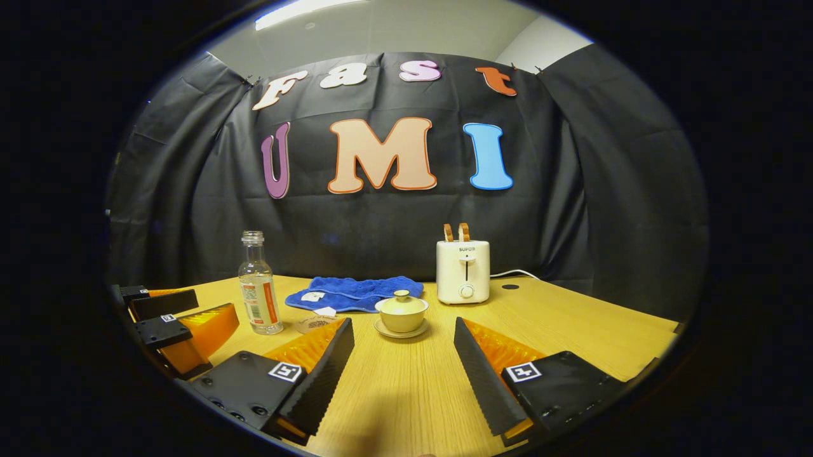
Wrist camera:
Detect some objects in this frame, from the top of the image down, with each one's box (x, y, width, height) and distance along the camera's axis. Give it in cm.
- decorative letter: [328, 117, 109, 77]; 64.6 cm
- decorative letter: [261, 122, 29, 77]; 64.1 cm
- decorative letter: [463, 123, 50, 67]; 65.4 cm
- white toaster: [436, 223, 54, 81]; 44.9 cm
- clear plastic bottle: [238, 231, 45, 104]; 26.1 cm
- blue towel: [285, 276, 138, 37]; 48.7 cm
- lidded ceramic bowl: [375, 290, 53, 43]; 29.4 cm

